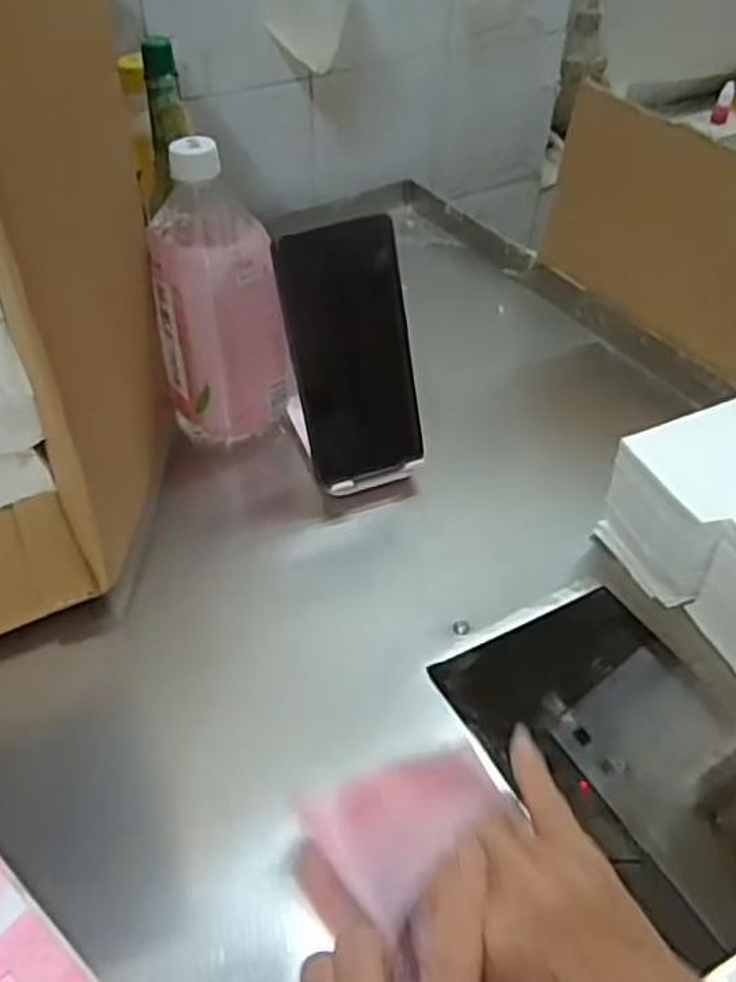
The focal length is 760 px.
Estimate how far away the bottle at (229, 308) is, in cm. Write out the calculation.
Opposite edges: (190, 136), (239, 442)
Physical span ~ 21.3 cm
Span in the image = sqrt((239 - 190)**2 + (442 - 136)**2) = 310 px
Depth = focal length * physical span / span in the image = 760 * 21.3 / 310 = 52.2 cm
